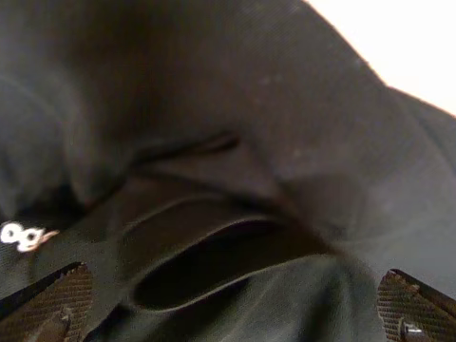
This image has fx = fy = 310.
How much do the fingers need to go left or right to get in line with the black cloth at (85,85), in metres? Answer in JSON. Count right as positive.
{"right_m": -0.061}

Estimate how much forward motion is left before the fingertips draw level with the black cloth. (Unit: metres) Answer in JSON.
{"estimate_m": 0.057}

